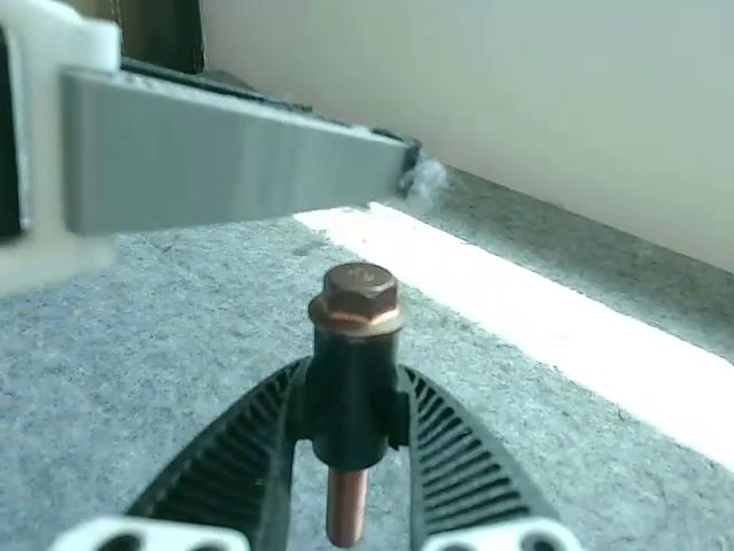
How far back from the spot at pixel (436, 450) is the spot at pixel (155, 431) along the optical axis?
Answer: 15.4 centimetres
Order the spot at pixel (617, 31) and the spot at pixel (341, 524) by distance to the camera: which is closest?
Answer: The spot at pixel (341, 524)
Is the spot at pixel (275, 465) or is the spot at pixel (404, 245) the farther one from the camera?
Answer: The spot at pixel (404, 245)
